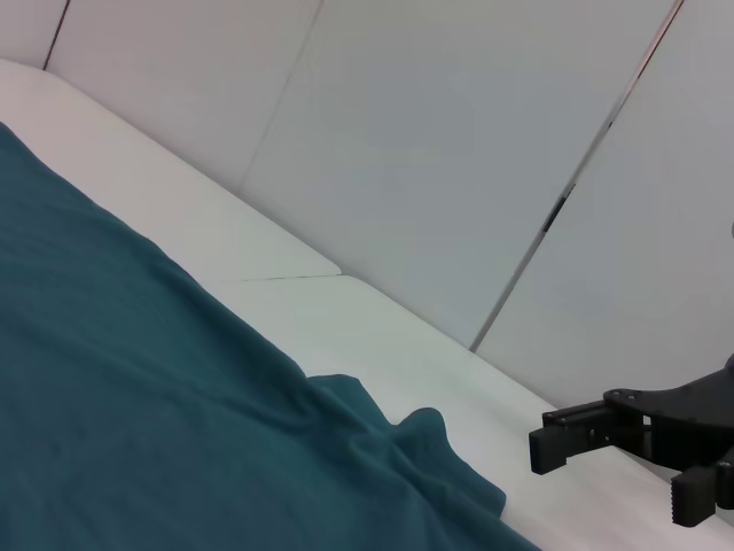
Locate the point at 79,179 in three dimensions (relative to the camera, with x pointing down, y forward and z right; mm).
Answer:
(-100, 699, -277)

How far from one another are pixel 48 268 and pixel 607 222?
1.818 feet

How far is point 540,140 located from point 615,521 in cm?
40.9

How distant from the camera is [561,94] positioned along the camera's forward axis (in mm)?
770

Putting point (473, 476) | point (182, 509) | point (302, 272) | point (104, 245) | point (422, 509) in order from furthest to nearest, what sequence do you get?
1. point (302, 272)
2. point (104, 245)
3. point (473, 476)
4. point (422, 509)
5. point (182, 509)

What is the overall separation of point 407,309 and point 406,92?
263mm

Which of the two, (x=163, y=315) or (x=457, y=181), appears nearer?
(x=163, y=315)

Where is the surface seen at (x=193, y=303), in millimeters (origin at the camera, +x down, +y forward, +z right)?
(18, 550, -130)

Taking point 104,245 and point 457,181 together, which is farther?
point 457,181

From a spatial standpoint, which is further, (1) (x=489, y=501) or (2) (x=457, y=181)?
(2) (x=457, y=181)

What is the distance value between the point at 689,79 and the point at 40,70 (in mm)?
881

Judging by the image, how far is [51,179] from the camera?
0.65m

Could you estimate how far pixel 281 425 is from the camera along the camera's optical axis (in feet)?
1.43

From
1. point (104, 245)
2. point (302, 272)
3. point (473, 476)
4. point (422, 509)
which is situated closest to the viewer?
point (422, 509)

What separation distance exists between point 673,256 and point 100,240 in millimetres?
560

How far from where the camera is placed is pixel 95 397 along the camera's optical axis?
381mm

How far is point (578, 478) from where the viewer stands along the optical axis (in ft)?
2.04

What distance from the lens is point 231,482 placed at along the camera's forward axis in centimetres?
37.2

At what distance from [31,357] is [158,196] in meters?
0.41

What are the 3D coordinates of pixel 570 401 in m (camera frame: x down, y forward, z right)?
(0.135, 0.782, 0.235)

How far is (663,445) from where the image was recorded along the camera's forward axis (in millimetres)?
411

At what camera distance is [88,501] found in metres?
0.31

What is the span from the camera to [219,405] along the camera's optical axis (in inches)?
16.74
